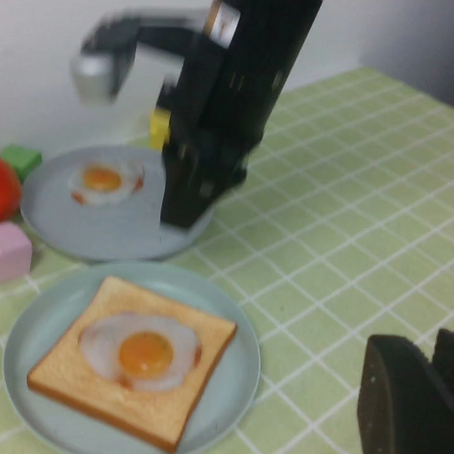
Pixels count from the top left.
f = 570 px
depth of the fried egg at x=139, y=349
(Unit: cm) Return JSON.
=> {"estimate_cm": 42.4}
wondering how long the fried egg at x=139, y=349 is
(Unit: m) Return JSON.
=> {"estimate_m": 0.093}
